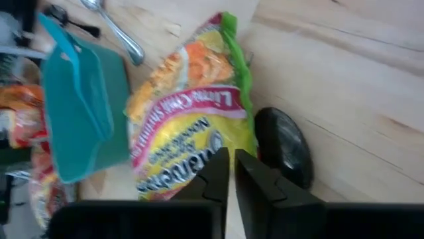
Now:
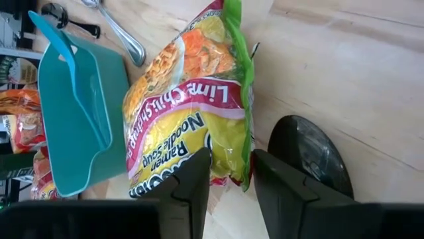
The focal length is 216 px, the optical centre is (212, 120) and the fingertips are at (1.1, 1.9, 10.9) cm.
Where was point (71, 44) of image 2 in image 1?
[75, 44]
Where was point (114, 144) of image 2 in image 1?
[114, 137]
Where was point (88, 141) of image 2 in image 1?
[88, 135]
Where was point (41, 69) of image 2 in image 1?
[47, 67]
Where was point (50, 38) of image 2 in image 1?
[57, 39]
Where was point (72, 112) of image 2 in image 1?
[74, 108]
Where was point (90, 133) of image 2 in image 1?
[90, 127]
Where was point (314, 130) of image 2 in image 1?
[287, 121]
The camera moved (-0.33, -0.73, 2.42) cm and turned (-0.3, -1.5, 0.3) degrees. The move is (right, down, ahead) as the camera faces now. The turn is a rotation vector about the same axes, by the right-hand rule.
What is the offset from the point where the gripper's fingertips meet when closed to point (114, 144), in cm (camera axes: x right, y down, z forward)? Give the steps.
In image 1: (114, 137)
Lens distortion: small
Without the rotation = (114, 137) rotated by (0.3, 1.5, -0.3) degrees = (121, 136)
Shift in y = 136 − 144 = -8 px, too small to triangulate
Depth by eye ≈ 19.4 cm
Right of the camera = (x − centre x) × depth / focal length = (114 − 212) × 19.4 / 216 = -8.8 cm
Down from the camera = (y − centre y) × depth / focal length = (144 − 120) × 19.4 / 216 = 2.2 cm
From the fingertips = (right, down, depth) − fingertips = (-8.8, 2.2, 19.4) − (1.1, 1.9, 10.9) = (-9.9, 0.3, 8.5) cm
Between the fingers? no
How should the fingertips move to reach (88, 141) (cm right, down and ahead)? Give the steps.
In image 1: (88, 135)
Lens distortion: small
Without the rotation = (88, 135) rotated by (0.3, 1.5, -0.3) degrees = (96, 134)
Shift in x = 96 − 88 = 8 px, too small to triangulate
Depth by eye ≈ 26.6 cm
Right of the camera = (x − centre x) × depth / focal length = (88 − 212) × 26.6 / 216 = -15.3 cm
Down from the camera = (y − centre y) × depth / focal length = (141 − 120) × 26.6 / 216 = 2.6 cm
From the fingertips = (right, down, depth) − fingertips = (-15.3, 2.6, 26.6) − (1.1, 1.9, 10.9) = (-16.4, 0.7, 15.7) cm
Between the fingers? no
